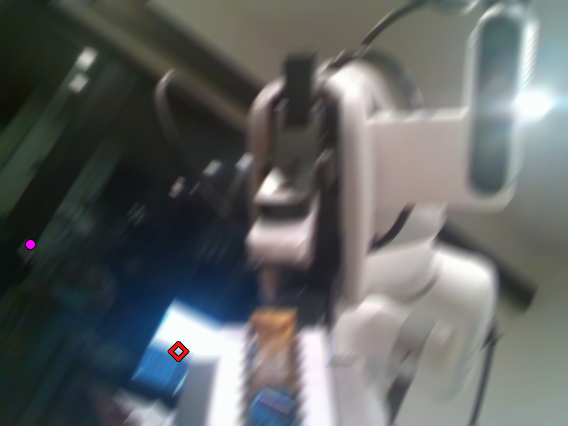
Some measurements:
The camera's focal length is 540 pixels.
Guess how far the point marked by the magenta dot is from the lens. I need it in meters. about 2.70 meters
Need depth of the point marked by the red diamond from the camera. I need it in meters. about 2.31 meters
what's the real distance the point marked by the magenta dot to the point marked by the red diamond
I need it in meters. about 1.00 meters
